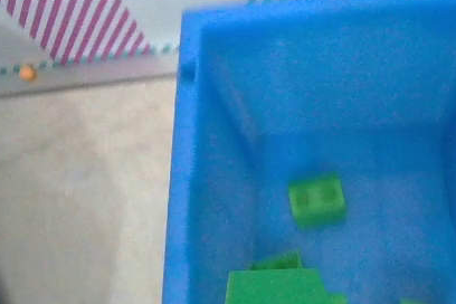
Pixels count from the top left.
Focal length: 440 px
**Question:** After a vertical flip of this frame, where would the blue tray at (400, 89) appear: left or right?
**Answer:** Right.

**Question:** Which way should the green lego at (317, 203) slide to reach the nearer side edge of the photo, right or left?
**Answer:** Right.

